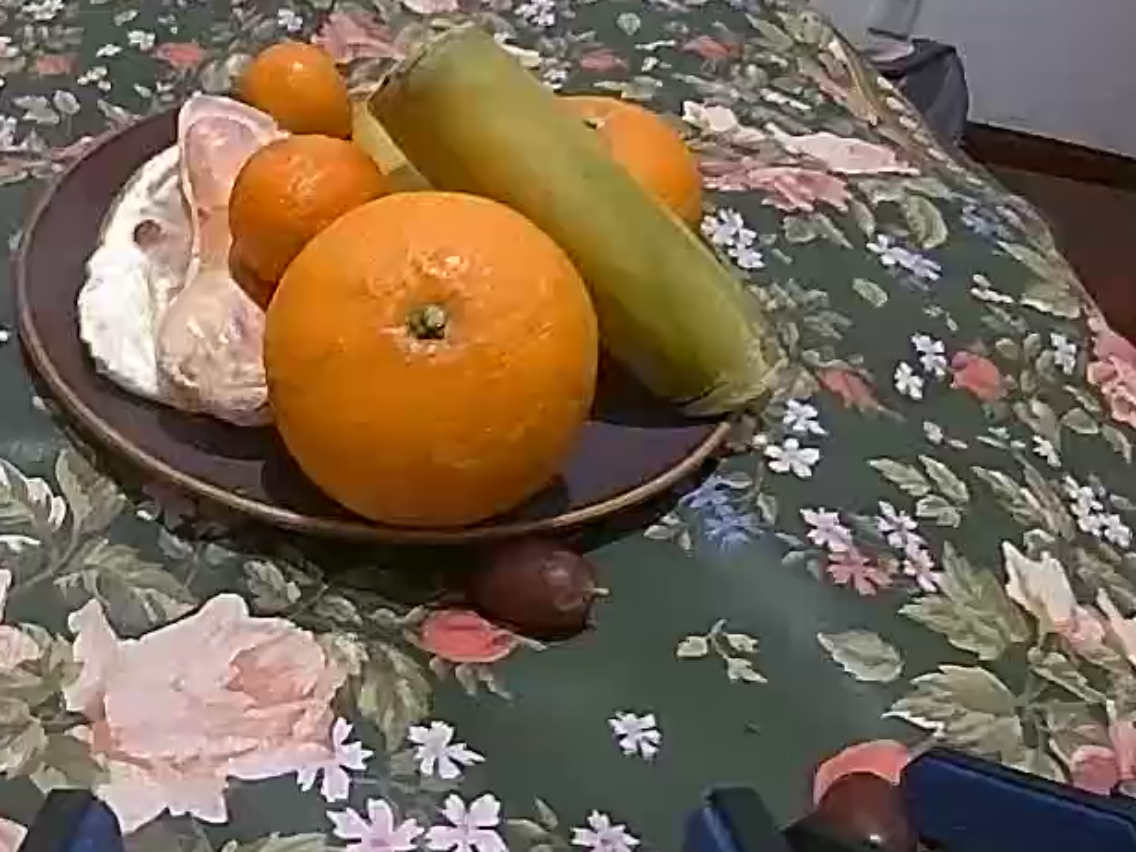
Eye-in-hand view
<question>Which direction, left or right, would you tug the smaller orange fruit near column 297, row 87 to get it farther from the middle of the image?</question>
<answer>left</answer>
<question>Once the image is turned upside down by a half-turn rotation, is the smaller orange fruit near column 297, row 87 on the left or right of the green-yellow elongated fruit near column 473, row 120?</question>
<answer>right</answer>
<question>Reading the photo as a north-up map, which of the big orange near column 430, row 336 or the green-yellow elongated fruit near column 473, row 120 would you reach first when walking in from its northern edge?</question>
<answer>the green-yellow elongated fruit</answer>
